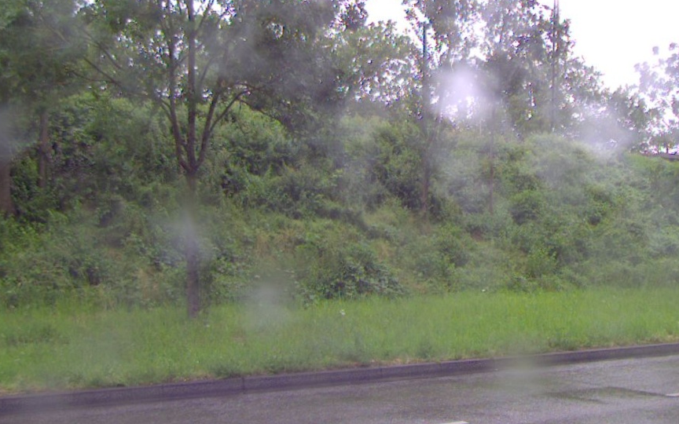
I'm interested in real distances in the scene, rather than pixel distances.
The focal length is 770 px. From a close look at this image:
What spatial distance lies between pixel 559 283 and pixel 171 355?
13.4 m

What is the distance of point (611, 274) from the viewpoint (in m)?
22.4

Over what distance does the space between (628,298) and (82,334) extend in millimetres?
12640

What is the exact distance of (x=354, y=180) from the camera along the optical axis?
23.9 meters

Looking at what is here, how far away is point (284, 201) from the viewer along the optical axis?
2204 centimetres

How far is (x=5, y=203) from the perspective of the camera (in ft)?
58.7

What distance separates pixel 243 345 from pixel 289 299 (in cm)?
518

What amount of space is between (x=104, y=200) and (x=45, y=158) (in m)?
1.90

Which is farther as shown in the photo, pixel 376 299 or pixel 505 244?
pixel 505 244

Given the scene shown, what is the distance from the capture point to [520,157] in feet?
99.3

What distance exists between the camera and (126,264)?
16.4 metres

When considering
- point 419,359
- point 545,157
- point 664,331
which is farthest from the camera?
point 545,157

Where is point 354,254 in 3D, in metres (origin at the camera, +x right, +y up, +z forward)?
(0.39, -0.98, 18.71)

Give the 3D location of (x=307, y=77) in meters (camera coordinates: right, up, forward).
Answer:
(-0.50, 2.06, 12.45)

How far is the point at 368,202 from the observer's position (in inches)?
929

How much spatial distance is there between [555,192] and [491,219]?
15.6 ft

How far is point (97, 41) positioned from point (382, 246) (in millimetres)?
10996

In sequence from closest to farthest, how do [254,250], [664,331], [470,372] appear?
[470,372]
[664,331]
[254,250]

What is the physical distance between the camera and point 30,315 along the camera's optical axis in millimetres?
12991

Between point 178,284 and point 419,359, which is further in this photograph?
point 178,284

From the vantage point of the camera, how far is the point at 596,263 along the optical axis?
22.9m

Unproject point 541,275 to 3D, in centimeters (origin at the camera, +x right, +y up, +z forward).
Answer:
(547, -164, 2080)

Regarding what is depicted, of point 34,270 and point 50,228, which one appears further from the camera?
point 50,228
